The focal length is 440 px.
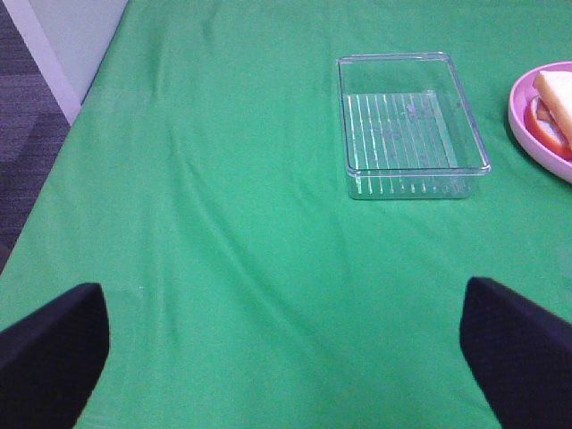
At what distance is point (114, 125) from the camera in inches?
21.22

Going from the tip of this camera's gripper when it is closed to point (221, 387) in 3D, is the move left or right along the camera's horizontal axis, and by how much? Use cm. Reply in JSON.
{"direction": "left", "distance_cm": 4.8}

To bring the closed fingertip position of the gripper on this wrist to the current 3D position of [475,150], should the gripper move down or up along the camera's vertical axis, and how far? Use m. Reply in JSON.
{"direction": "up", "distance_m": 0.075}

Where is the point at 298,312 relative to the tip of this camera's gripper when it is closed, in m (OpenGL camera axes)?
(0.012, -0.068, -0.256)

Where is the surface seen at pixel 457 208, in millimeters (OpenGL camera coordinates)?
(172, -14, -442)

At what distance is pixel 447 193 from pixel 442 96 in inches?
5.86

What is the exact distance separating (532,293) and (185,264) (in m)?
0.306

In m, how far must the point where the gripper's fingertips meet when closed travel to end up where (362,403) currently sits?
0.250

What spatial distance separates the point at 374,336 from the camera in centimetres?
36.2

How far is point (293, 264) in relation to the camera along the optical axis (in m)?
0.406

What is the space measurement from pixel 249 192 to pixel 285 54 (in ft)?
0.839

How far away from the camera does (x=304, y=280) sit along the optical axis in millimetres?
396

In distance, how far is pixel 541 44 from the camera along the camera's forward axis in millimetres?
620

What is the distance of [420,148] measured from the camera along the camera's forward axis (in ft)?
1.630

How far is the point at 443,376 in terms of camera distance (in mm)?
341

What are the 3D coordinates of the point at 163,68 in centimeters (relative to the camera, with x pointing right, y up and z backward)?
(-16.8, 17.5, -61.3)

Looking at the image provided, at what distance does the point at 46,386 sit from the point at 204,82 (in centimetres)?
53.6

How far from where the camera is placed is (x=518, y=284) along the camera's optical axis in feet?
1.271

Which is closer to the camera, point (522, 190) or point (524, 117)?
point (522, 190)

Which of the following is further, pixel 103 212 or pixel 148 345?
pixel 103 212

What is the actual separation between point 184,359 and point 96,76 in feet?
1.396

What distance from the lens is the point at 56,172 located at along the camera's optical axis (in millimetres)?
493

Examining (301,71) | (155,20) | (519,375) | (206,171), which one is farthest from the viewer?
(155,20)

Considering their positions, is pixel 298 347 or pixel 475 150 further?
pixel 475 150

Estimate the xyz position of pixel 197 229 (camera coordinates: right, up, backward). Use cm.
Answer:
(-8.5, -3.4, -43.5)

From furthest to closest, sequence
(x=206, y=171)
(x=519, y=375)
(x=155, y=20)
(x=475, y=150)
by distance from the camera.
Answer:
(x=155, y=20) → (x=206, y=171) → (x=475, y=150) → (x=519, y=375)

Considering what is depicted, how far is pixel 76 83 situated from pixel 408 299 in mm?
484
